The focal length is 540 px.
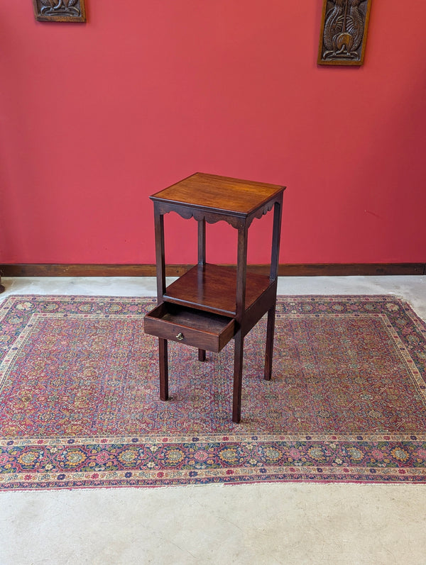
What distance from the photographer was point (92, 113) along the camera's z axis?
313 cm

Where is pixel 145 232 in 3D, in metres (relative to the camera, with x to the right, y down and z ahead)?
(-0.42, -0.32, 3.42)

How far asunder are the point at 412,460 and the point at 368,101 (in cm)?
203

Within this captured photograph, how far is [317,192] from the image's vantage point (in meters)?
3.35

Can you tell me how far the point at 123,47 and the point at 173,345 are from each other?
5.45 ft

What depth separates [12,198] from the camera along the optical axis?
3.32m

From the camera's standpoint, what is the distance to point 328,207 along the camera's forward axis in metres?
3.39

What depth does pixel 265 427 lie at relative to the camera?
2260 mm

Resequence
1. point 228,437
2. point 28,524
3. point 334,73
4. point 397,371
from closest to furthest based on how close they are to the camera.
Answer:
point 28,524
point 228,437
point 397,371
point 334,73

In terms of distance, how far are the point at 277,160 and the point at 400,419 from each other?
66.2 inches

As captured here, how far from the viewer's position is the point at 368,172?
3314mm

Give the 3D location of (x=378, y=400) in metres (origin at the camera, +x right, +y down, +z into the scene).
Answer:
(0.74, 0.53, 2.42)

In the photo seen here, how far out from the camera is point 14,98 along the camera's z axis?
309 cm

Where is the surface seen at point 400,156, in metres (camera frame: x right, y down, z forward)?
(1.14, -0.76, 3.29)

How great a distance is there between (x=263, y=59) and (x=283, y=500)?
2.30m

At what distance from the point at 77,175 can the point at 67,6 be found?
35.9 inches

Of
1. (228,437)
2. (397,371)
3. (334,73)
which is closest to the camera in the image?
(228,437)

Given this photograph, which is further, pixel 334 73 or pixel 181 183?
pixel 334 73

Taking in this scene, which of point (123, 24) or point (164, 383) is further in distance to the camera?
point (123, 24)

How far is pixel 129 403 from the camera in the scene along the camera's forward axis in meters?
2.40

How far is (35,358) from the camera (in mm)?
2674

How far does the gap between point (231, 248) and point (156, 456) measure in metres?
1.67

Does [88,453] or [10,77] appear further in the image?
[10,77]
